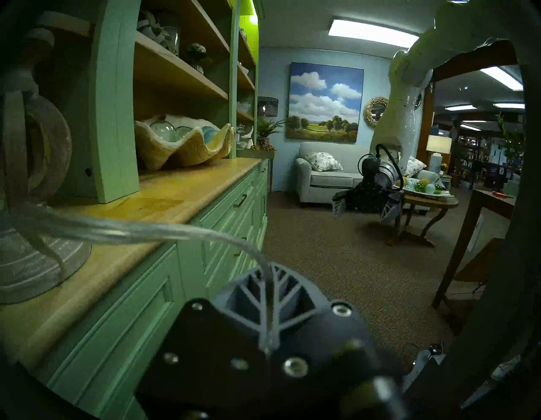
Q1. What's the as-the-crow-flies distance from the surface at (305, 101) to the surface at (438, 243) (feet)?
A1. 8.8 feet

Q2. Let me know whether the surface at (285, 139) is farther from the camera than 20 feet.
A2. no

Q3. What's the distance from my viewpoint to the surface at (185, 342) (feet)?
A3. 0.2 feet

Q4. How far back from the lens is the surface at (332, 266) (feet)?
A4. 5.1 feet

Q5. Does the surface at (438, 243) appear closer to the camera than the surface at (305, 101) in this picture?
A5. yes

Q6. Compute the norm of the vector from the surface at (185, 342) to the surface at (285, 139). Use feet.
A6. 11.5 feet

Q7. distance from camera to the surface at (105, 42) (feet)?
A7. 0.8 feet

